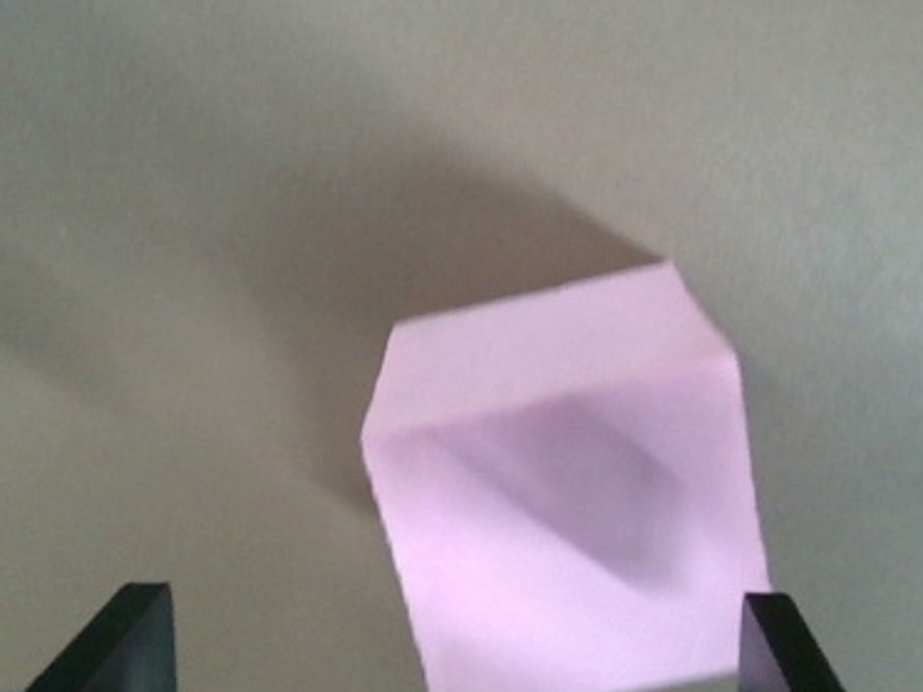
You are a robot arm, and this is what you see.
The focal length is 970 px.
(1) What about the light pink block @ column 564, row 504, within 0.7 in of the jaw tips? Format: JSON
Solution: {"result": false}
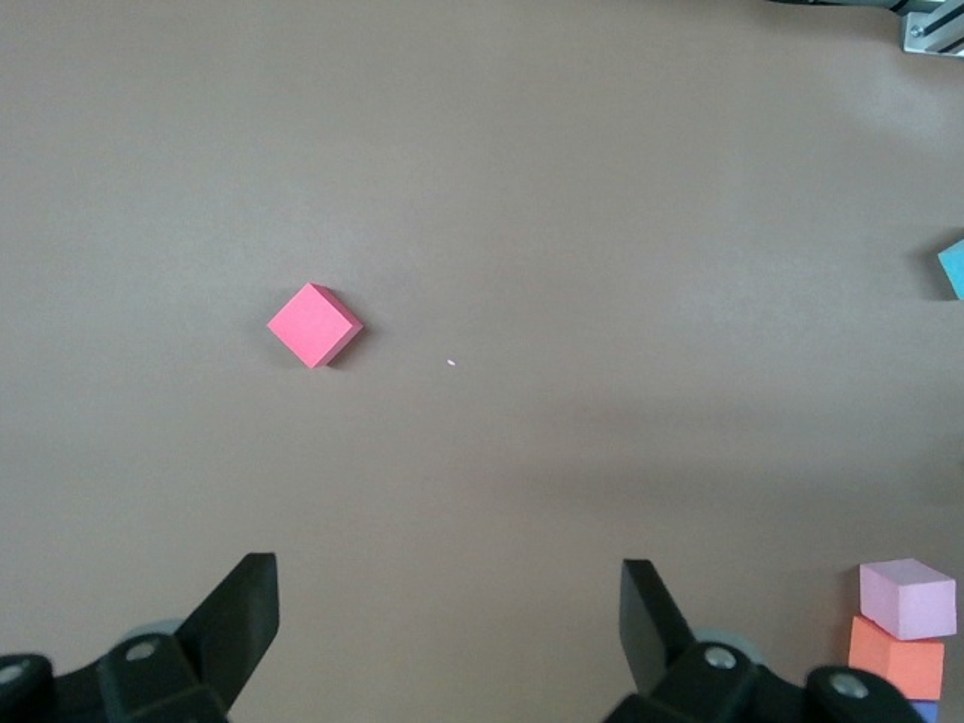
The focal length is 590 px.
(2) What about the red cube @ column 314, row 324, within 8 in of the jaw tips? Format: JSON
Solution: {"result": false}
